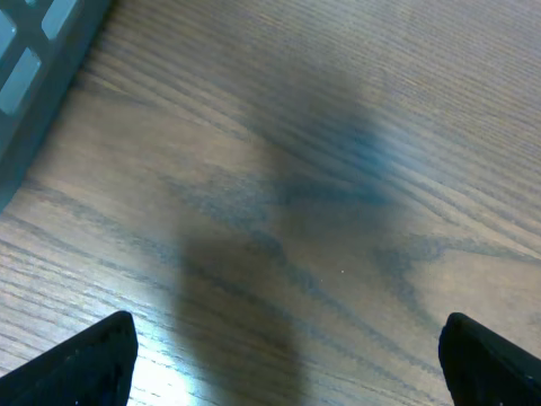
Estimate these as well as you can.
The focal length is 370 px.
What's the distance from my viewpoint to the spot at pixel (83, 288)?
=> About 17.7 centimeters.
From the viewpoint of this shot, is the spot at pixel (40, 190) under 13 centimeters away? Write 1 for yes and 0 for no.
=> 0
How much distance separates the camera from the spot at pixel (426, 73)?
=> About 22.6 centimeters.
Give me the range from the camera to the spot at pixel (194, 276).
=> About 18.4 centimeters.
